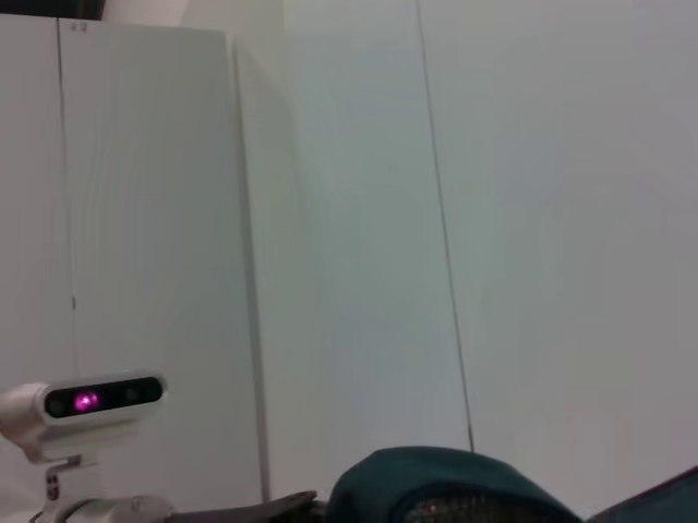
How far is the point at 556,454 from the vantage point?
60.7 cm

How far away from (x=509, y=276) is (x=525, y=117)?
15.2 centimetres

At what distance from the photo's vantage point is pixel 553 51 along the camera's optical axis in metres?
0.580

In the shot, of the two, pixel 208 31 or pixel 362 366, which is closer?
pixel 362 366

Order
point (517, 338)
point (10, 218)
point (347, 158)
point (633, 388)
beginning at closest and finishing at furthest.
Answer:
1. point (633, 388)
2. point (517, 338)
3. point (347, 158)
4. point (10, 218)

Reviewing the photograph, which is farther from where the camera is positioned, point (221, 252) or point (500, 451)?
point (221, 252)

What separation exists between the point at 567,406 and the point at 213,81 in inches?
39.67

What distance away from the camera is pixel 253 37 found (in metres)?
1.222

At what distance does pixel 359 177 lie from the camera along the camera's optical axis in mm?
889

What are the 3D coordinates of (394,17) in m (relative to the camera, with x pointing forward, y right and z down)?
(0.789, 0.045, -0.292)

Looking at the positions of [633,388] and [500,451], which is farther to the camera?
[500,451]

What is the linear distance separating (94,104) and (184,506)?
30.27 inches

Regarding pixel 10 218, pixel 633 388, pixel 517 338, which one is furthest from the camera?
pixel 10 218

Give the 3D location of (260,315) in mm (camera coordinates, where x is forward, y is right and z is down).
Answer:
(1284, -188, 101)

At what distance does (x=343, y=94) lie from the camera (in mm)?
911

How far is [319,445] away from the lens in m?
1.062

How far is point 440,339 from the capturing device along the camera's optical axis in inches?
29.67

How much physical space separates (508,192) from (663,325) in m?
0.197

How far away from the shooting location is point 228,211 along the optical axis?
1311 millimetres

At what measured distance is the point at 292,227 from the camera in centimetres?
111.2

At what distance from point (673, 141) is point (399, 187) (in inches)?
14.33

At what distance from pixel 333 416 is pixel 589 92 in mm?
634

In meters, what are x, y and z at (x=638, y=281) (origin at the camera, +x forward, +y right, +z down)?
(0.524, 0.222, 0.014)
